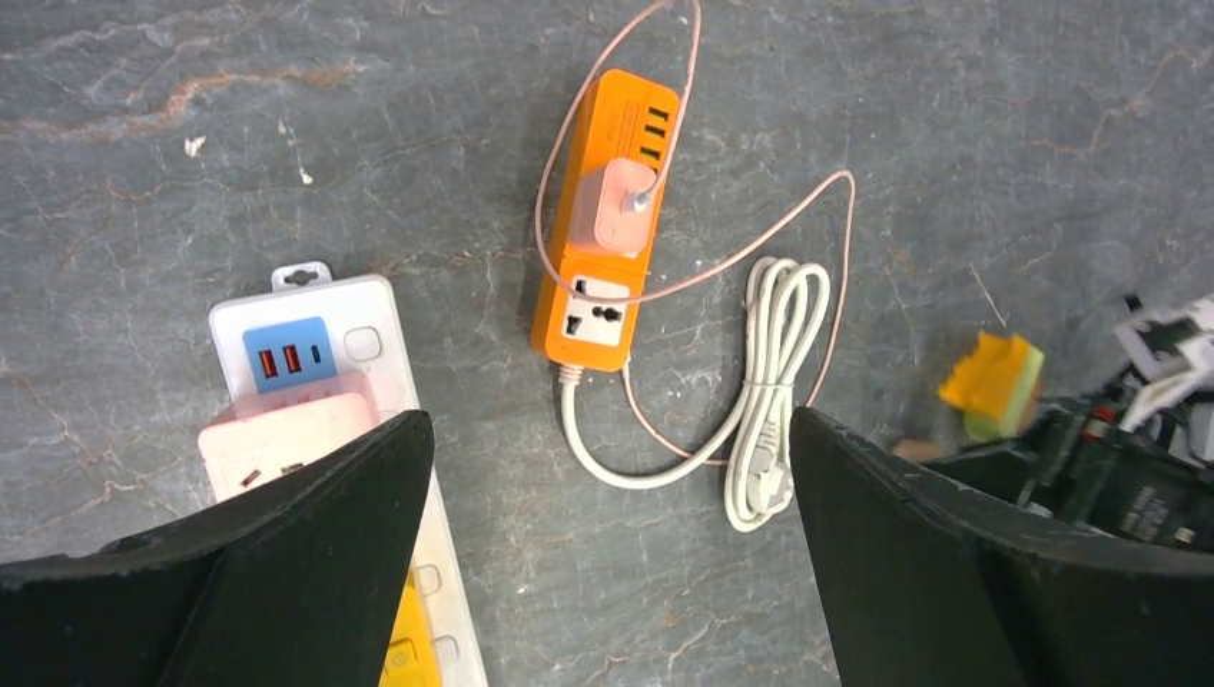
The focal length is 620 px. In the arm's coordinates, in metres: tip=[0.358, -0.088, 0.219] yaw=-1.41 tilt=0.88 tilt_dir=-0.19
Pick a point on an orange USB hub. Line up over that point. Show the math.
Orange USB hub: pixel (583, 329)
Going straight down, the gripper lands at: (470, 355)
Offset right in the picture: about 0.055 m
Offset up in the picture: about 0.013 m
Picture right, in the arm's axes = (cos(yaw), sin(yaw)) = (cos(-1.41), sin(-1.41)) = (0.160, -0.987)
Picture up, in the arm's axes = (-sin(yaw), cos(yaw)) = (0.987, 0.160)
Move = offset right * picture right + offset up * picture up = 0.055 * (0.160, -0.987) + 0.013 * (0.987, 0.160) = (0.022, -0.052) m
Goal = tip + move = (0.358, -0.088) + (0.022, -0.052) = (0.380, -0.140) m
Length of the move = sqrt(0.022^2 + (-0.052)^2) = 0.056 m
Lined up already (within 0.02 m)? 0.056 >= 0.02, so no
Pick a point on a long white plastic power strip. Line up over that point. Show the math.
Long white plastic power strip: pixel (351, 304)
Going straight down, the gripper lands at: (470, 355)
Offset right in the picture: about -0.059 m
Offset up in the picture: about 0.029 m
Picture right, in the arm's axes = (cos(yaw), sin(yaw)) = (cos(-1.41), sin(-1.41)) = (0.160, -0.987)
Picture up, in the arm's axes = (-sin(yaw), cos(yaw)) = (0.987, 0.160)
Move = offset right * picture right + offset up * picture up = -0.059 * (0.160, -0.987) + 0.029 * (0.987, 0.160) = (0.019, 0.063) m
Goal = tip + move = (0.358, -0.088) + (0.019, 0.063) = (0.377, -0.025) m
Length of the move = sqrt(0.019^2 + 0.063^2) = 0.066 m
Lined up already (within 0.02 m)? 0.066 >= 0.02, so no
